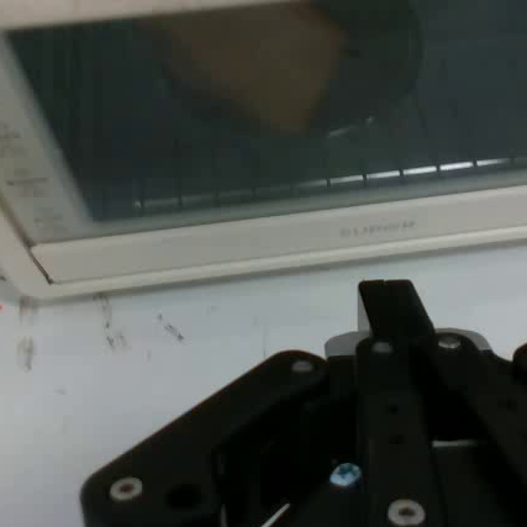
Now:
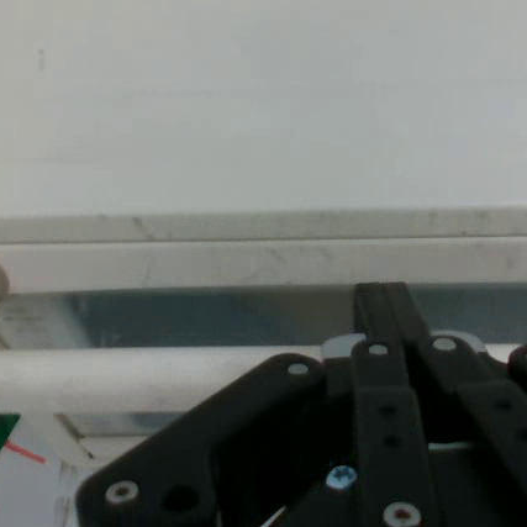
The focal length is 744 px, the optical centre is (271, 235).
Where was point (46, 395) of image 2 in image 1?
out of view
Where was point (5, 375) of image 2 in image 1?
out of view
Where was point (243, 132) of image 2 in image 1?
out of view
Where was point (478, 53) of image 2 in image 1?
out of view
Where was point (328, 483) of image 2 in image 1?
on the gripper
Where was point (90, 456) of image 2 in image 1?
[46, 275]
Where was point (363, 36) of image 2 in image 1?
out of view
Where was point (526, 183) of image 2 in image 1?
out of view
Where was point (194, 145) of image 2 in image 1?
out of view
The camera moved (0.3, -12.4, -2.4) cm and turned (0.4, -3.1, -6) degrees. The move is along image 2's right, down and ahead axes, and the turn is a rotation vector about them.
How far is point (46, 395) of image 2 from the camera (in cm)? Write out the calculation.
Match in image 1: out of view, so can't triangulate
Estimated depth ≈ 23.6 cm
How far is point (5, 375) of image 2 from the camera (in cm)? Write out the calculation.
Match in image 1: out of view, so can't triangulate
Estimated depth ≈ 23.5 cm
